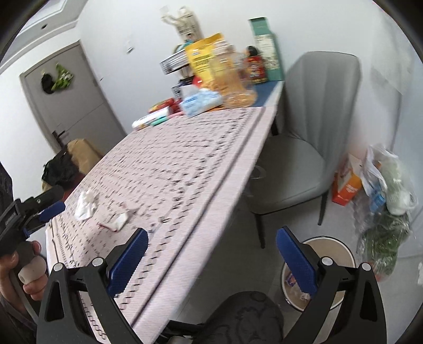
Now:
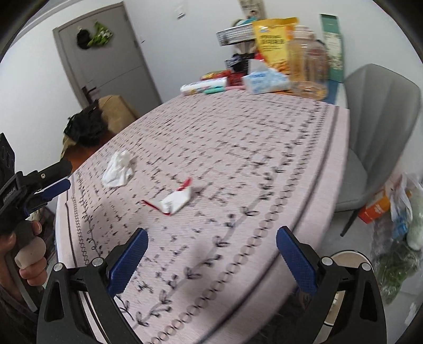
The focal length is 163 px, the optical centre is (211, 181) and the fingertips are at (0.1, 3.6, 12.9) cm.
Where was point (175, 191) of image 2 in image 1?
[121, 214]
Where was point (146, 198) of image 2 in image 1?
[103, 223]
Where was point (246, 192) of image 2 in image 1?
[163, 206]
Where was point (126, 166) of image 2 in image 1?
[91, 202]
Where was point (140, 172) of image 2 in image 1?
[101, 204]
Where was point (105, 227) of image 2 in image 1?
[80, 250]
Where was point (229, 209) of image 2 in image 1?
[152, 220]
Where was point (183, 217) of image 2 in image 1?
[125, 231]
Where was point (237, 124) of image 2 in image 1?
[168, 151]
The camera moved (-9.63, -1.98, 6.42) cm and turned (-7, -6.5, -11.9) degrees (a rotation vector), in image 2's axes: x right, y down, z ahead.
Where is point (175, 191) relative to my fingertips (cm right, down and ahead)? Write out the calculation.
Match in image 1: (121, 214)
Lens distortion: too large to triangulate
Depth ≈ 23.3 cm
Right of the camera ≈ -5.3 cm
Down from the camera ≈ 1.4 cm
From the fingertips = (right, down, depth) - fingertips = (-5.3, 1.4, 23.3) - (0.1, 3.6, 12.9) = (-5.4, -2.2, 10.4) cm
Between the fingers? no
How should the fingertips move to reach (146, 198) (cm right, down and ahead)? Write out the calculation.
Match in image 1: (103, 223)
Lens distortion: too large to triangulate
Depth ≈ 24.4 cm
Right of the camera ≈ -10.4 cm
Down from the camera ≈ 2.7 cm
From the fingertips = (right, down, depth) - fingertips = (-10.4, 2.7, 24.4) - (0.1, 3.6, 12.9) = (-10.5, -0.9, 11.5) cm
Between the fingers? no
